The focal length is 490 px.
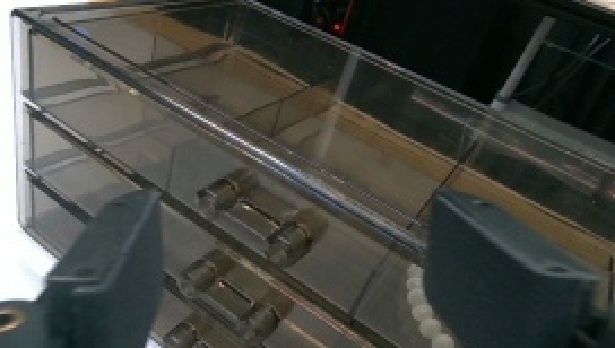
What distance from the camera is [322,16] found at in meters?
1.801

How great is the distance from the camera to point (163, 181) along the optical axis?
16.2 centimetres

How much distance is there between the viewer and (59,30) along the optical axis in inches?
6.53

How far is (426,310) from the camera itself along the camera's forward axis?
12.9 cm

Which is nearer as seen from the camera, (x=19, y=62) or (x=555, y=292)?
(x=555, y=292)

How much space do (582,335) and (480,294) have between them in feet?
0.051

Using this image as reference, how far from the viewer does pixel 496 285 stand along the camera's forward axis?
0.079 meters

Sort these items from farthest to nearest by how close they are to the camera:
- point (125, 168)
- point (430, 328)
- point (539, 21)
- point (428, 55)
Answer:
point (428, 55) → point (539, 21) → point (125, 168) → point (430, 328)

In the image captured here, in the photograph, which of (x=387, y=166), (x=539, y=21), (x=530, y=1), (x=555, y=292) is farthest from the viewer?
(x=539, y=21)

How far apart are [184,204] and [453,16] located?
1617mm

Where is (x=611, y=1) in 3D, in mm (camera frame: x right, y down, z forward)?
(648, -371, 1145)

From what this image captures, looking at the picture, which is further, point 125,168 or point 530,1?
point 530,1

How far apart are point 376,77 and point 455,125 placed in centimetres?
4.3

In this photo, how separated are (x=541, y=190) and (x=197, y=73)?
0.174m

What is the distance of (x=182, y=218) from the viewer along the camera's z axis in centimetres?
16.2

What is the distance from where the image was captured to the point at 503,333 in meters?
0.077

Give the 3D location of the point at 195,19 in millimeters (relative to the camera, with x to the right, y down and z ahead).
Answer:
(-56, -77, 243)

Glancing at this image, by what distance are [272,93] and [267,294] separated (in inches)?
5.67

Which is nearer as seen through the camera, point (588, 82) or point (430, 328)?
point (430, 328)

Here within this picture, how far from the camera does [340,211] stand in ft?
0.426

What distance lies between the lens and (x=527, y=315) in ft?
0.236

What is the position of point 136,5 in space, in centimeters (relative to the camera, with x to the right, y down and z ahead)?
(-7.4, -7.3, 20.7)
